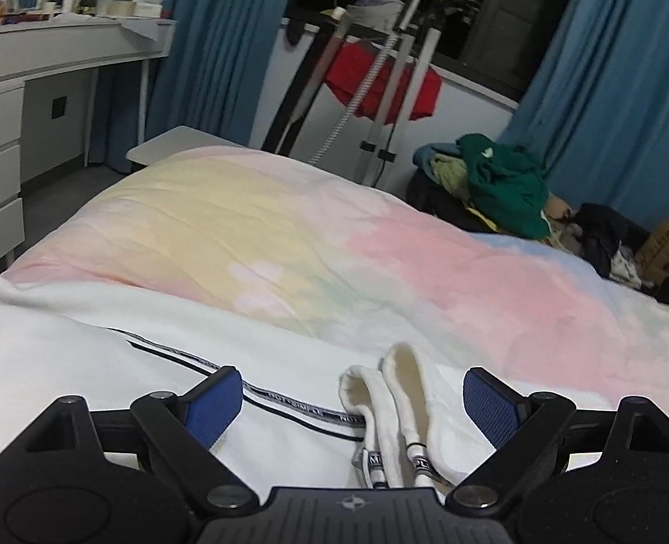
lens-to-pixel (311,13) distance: 1.64 m
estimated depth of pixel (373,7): 1.84 m
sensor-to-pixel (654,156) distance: 1.40 m
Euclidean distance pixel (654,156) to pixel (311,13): 1.66 m
